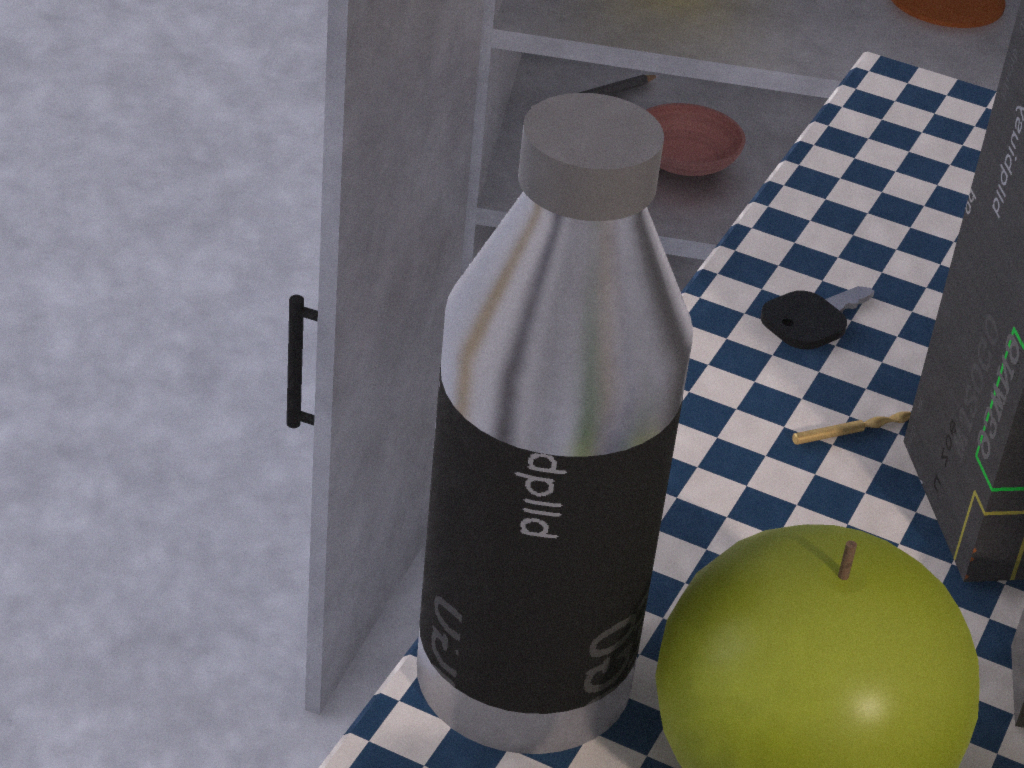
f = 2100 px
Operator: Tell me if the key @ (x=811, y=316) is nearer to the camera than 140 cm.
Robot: yes
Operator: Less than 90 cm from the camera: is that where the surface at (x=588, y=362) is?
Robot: yes
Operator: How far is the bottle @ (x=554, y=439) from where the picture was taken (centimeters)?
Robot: 46.2 cm
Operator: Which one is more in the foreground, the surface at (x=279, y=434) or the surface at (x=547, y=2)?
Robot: the surface at (x=547, y=2)
